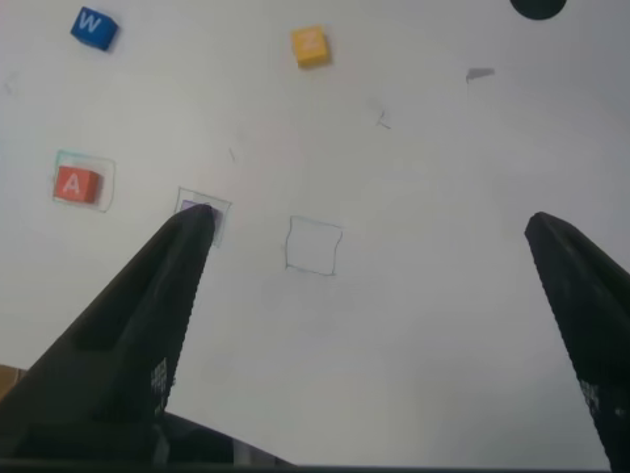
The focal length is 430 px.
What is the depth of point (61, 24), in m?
0.416
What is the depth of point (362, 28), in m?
0.417
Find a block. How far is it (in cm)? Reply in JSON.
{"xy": [75, 184], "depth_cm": 39.2}
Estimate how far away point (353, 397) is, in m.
0.398
